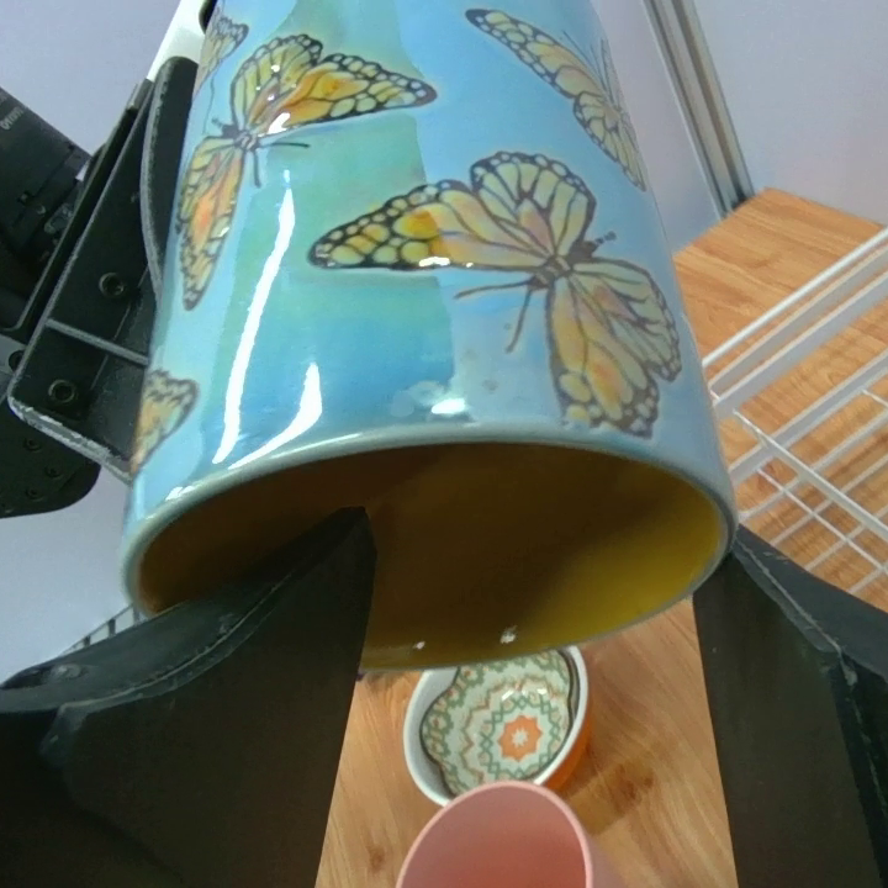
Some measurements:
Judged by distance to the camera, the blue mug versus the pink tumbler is closer.
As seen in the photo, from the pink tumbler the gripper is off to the right.
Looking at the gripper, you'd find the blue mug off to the left in this shot.
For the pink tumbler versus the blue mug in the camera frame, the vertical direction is down.
